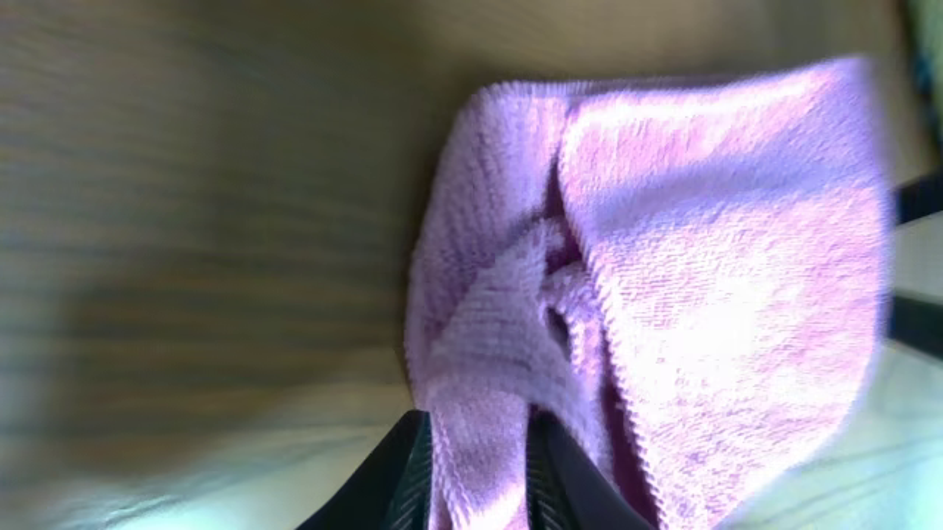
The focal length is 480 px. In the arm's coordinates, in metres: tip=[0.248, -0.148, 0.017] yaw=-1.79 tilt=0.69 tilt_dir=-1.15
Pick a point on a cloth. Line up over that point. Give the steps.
Cloth: pixel (650, 271)
Going straight down, the gripper lands at: (413, 398)
Offset right in the image ≈ 0.069 m
Offset up in the image ≈ 0.029 m
Image right, in the arm's axes = (cos(yaw), sin(yaw)) = (cos(-1.79), sin(-1.79)) = (-0.217, -0.976)
Image up, in the arm's axes = (-sin(yaw), cos(yaw)) = (0.976, -0.217)
Move = offset right × image right + offset up × image up = 0.069 × (-0.217, -0.976) + 0.029 × (0.976, -0.217) = (0.013, -0.074) m
Goal = tip + move = (0.248, -0.148) + (0.013, -0.074) = (0.261, -0.222) m
Length of the move = √(0.013² + (-0.074)²) = 0.075 m
Lined up before the move (within 0.02 m)? 0.075 ≥ 0.02, so no
